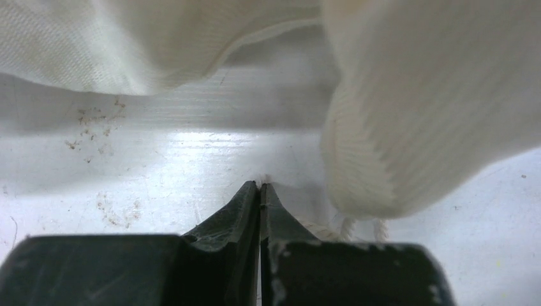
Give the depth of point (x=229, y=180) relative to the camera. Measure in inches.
5.9 in.
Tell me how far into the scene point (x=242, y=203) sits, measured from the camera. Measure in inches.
4.3 in.
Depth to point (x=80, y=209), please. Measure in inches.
5.9 in.
